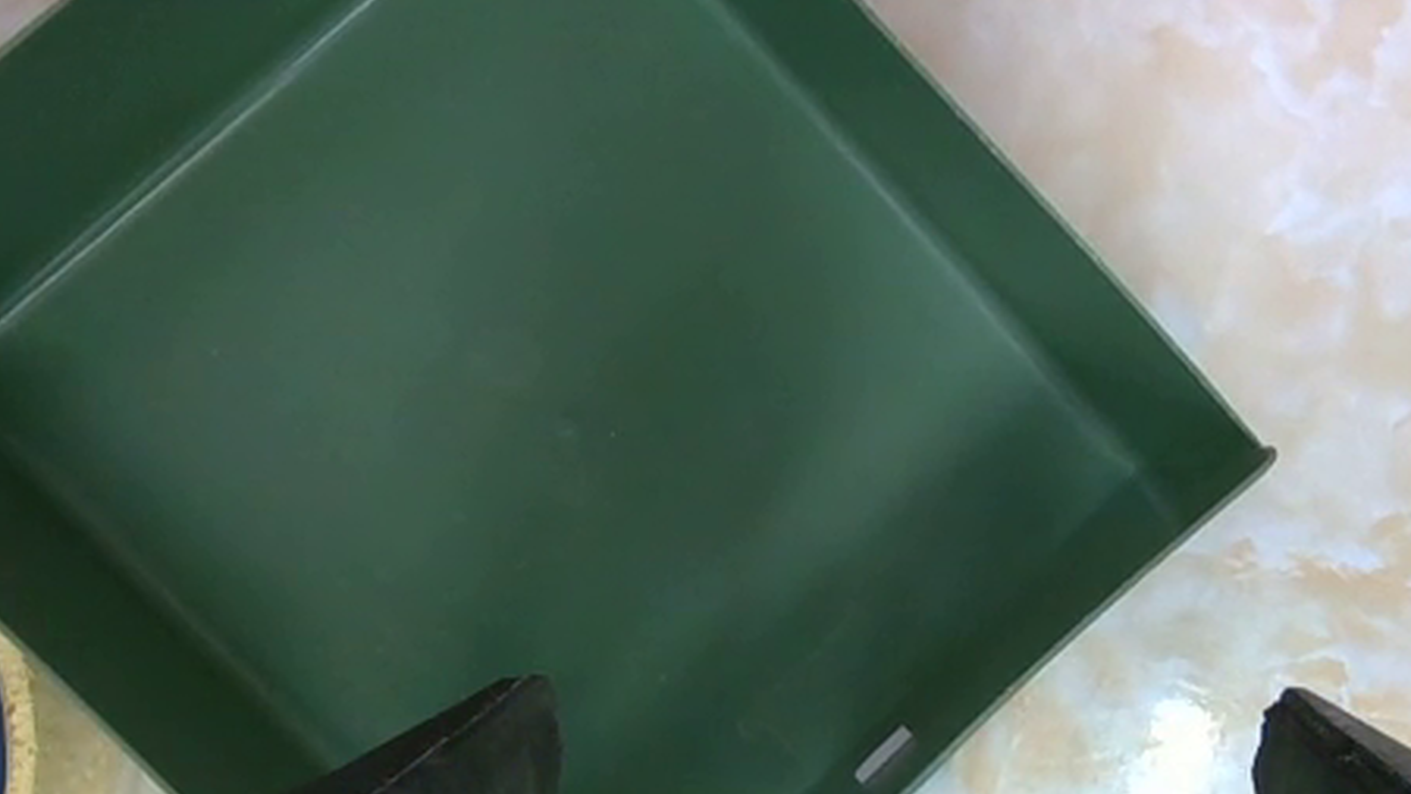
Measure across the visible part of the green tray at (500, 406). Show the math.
Real size ≈ 18.2 cm
Edge pixels: (123, 743), (871, 17)
Size in pixels = sqrt((871 - 123)^2 + (743 - 17)^2) = 1042 px
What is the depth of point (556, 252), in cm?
26.7
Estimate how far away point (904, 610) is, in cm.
27.9
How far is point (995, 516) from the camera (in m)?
0.282
